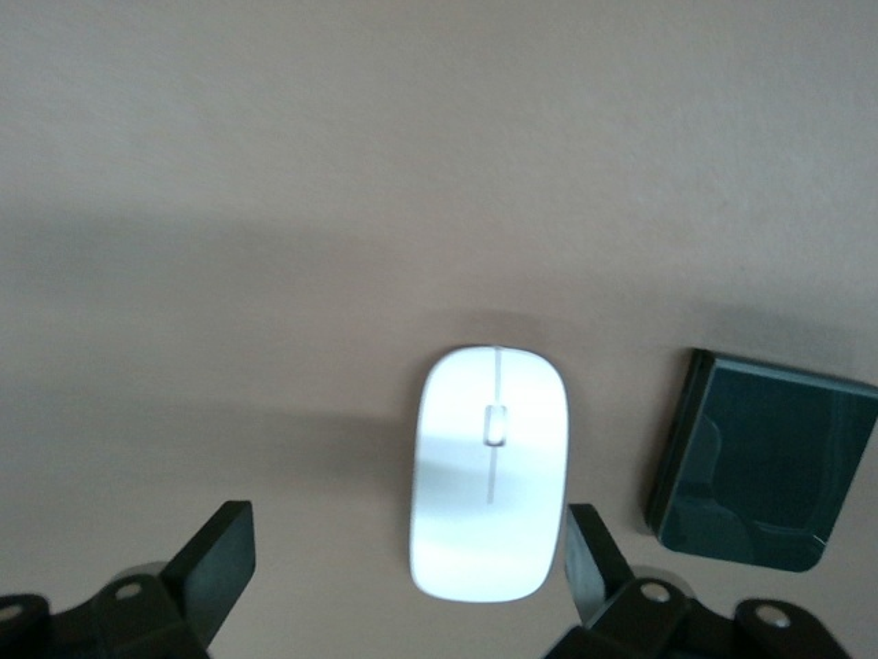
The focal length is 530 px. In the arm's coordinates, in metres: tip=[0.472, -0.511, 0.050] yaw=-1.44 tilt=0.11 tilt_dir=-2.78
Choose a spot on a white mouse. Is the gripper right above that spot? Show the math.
White mouse: at (489, 475)
Going straight down, the gripper lands at: (413, 486)
Gap right in the image: about 0.029 m
Gap up in the image: about 0.004 m
Image right, in the arm's axes = (cos(yaw), sin(yaw)) = (cos(-1.44), sin(-1.44)) = (0.130, -0.991)
Image up, in the arm's axes = (-sin(yaw), cos(yaw)) = (0.991, 0.130)
Move = gap right * image right + gap up * image up = 0.029 * (0.130, -0.991) + 0.004 * (0.991, 0.130) = (0.008, -0.028) m
New position = tip + move = (0.472, -0.511) + (0.008, -0.028) = (0.480, -0.539) m
Length of the move = sqrt(0.008^2 + (-0.028)^2) = 0.029 m
Lined up (within 0.02 m)? 0.029 >= 0.02, so no
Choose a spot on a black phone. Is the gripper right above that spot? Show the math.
Black phone: at (762, 460)
Going straight down, the gripper lands at: (413, 486)
Gap right in the image: about 0.139 m
Gap up in the image: about 0.001 m
Image right, in the arm's axes = (cos(yaw), sin(yaw)) = (cos(-1.44), sin(-1.44)) = (0.130, -0.991)
Image up, in the arm's axes = (-sin(yaw), cos(yaw)) = (0.991, 0.130)
Move = gap right * image right + gap up * image up = 0.139 * (0.130, -0.991) + 0.001 * (0.991, 0.130) = (0.019, -0.138) m
New position = tip + move = (0.472, -0.511) + (0.019, -0.138) = (0.491, -0.649) m
Length of the move = sqrt(0.019^2 + (-0.138)^2) = 0.139 m
Lined up (within 0.02 m)? 0.139 >= 0.02, so no
